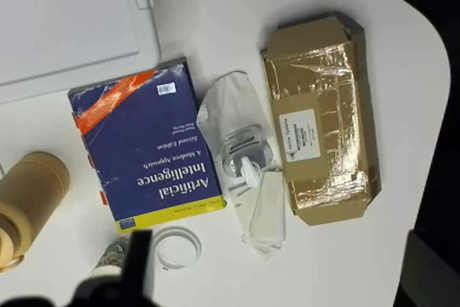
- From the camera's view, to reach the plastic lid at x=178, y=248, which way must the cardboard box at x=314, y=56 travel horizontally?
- left
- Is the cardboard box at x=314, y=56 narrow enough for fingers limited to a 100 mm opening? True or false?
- false
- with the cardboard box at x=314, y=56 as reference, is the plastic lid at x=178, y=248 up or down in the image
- down
